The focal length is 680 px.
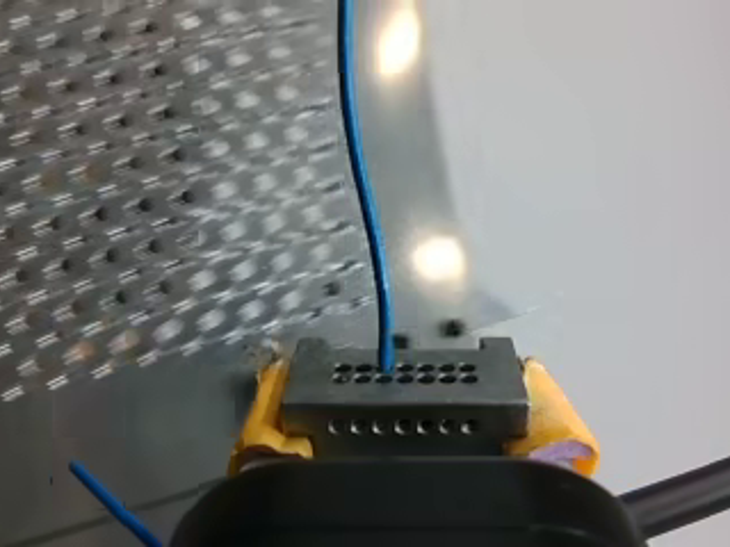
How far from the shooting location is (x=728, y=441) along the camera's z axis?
41.1cm

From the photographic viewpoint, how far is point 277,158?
13.43 inches

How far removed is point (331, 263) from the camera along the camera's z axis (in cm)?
34.7

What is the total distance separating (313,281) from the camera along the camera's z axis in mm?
345

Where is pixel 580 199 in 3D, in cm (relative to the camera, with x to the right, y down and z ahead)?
(12.0, -4.1, 38.0)

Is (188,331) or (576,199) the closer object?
(188,331)

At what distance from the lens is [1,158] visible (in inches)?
12.54

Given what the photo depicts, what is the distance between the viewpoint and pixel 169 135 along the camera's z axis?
0.33m

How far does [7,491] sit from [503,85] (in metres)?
0.31

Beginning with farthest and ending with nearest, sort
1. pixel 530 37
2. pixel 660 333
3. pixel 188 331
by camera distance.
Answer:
1. pixel 660 333
2. pixel 530 37
3. pixel 188 331

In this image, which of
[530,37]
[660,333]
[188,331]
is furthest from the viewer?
[660,333]

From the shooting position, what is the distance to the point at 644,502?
1.365 feet

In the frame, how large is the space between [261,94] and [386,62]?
66 millimetres

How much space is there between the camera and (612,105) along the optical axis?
0.38m

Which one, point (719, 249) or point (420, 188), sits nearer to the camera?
point (420, 188)

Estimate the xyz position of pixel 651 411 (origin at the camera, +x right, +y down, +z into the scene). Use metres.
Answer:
(0.168, 0.081, 0.395)

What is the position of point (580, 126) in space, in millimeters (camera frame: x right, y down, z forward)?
(119, -81, 378)

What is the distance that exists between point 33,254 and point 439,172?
0.652 feet

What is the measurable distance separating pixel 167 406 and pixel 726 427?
322 mm

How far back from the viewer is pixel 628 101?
1.257ft

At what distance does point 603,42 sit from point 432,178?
0.13 metres

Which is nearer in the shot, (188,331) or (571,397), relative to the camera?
(188,331)

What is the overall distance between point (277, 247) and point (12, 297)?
121mm
